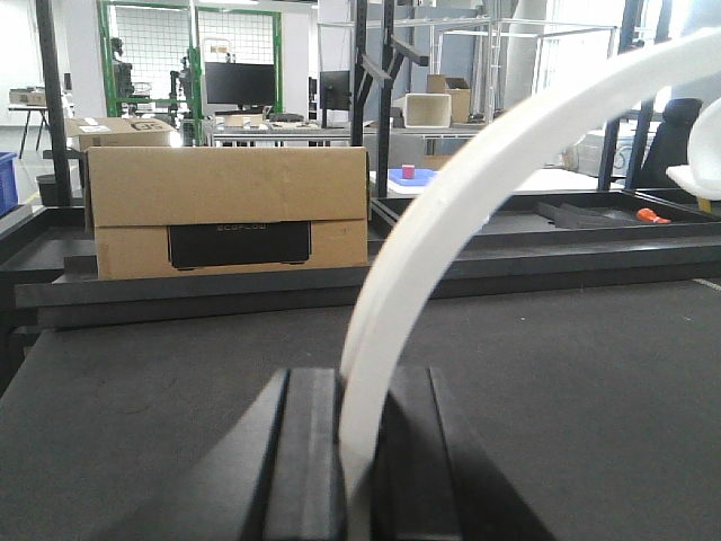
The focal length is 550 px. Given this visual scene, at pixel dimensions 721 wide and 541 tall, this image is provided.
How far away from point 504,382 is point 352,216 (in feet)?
1.30

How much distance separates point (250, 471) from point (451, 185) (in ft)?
0.16

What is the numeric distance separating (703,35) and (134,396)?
763mm

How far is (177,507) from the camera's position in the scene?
0.215 ft

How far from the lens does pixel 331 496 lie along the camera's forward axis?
7.2 cm

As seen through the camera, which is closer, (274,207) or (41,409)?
(41,409)

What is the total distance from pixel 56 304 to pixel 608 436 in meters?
0.82

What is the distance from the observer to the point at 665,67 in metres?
0.08

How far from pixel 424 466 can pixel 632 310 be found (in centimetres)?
112.3

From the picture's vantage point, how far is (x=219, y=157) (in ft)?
3.03

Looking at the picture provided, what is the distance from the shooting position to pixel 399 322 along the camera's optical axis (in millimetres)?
81

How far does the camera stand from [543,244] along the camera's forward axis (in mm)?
1274

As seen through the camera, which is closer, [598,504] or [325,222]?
[598,504]

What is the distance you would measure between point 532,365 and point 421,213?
825 millimetres

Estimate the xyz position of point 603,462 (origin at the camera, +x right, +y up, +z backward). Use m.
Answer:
(0.292, -0.245, -0.629)

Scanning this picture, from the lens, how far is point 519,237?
1.24m

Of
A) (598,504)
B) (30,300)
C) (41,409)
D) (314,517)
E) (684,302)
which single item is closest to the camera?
(314,517)

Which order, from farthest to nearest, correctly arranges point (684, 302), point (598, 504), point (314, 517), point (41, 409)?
point (684, 302)
point (41, 409)
point (598, 504)
point (314, 517)

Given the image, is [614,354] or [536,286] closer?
[614,354]

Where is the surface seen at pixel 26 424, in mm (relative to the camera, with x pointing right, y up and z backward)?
(-383, -214, -671)

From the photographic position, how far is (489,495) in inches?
2.79

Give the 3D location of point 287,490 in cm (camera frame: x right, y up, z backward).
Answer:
(-0.7, -3.2, -7.3)

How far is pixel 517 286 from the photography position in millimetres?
1125
